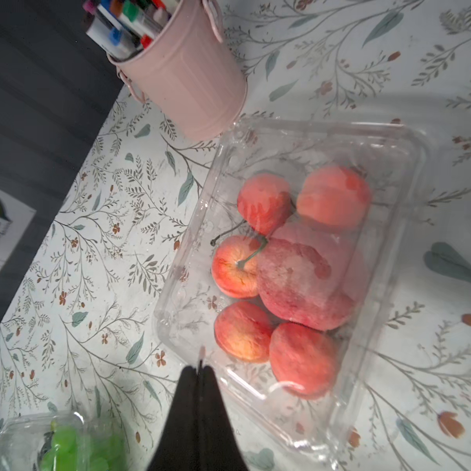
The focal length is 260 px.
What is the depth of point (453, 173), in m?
0.17
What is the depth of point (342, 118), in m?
0.22
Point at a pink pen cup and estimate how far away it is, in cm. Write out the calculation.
Location: (185, 71)
Edges: (161, 31), (231, 123)
Apparent span = sqrt((231 - 161)**2 + (123 - 31)**2) = 116 px
True span ~ 10.7 cm
Depth = focal length * true span / apparent span = 260 * 10.7 / 116 = 24.0 cm
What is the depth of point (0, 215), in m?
0.45
